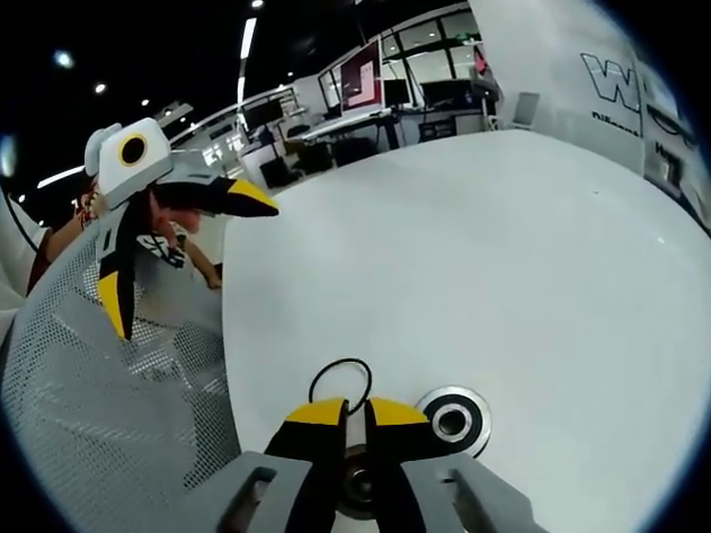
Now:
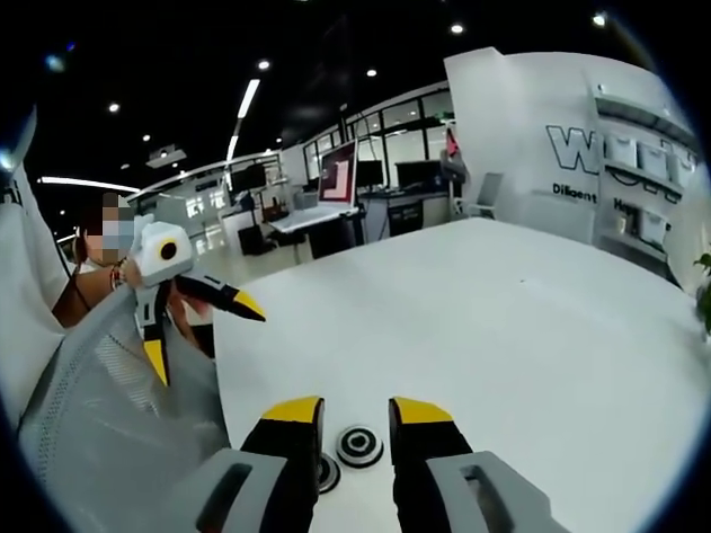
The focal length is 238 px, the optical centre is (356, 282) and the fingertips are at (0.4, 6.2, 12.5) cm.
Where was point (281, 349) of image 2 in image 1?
[307, 263]
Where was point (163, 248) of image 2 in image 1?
[125, 148]
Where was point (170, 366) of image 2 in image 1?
[139, 307]
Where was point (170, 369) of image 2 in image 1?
[138, 309]
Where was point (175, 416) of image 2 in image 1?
[162, 381]
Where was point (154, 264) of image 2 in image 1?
[117, 173]
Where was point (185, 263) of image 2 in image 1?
[160, 164]
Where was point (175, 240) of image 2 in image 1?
[141, 134]
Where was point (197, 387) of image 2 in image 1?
[195, 331]
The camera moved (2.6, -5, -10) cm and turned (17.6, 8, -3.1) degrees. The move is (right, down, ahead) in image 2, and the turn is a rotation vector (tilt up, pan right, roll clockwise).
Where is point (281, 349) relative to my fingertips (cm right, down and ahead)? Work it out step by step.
Same point in image 1: (307, 263)
Lens distortion: too large to triangulate
Estimated depth ≈ 33.5 cm
Right of the camera ≈ -11.4 cm
Down from the camera ≈ 10.2 cm
From the fingertips = (right, down, depth) − fingertips = (-11.4, 10.2, 33.5) − (0.4, 6.2, 12.5) = (-11.8, 4.0, 21.0) cm
Would closing now pinch that exact spot? no
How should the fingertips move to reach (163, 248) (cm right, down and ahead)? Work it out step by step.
Same point in image 1: (125, 148)
Lens distortion: too large to triangulate
Estimated depth ≈ 20.3 cm
Right of the camera ≈ -21.9 cm
Down from the camera ≈ -3.8 cm
From the fingertips = (right, down, depth) − fingertips = (-21.9, -3.8, 20.3) − (0.4, 6.2, 12.5) = (-22.3, -10.0, 7.8) cm
Would closing now pinch that exact spot? no
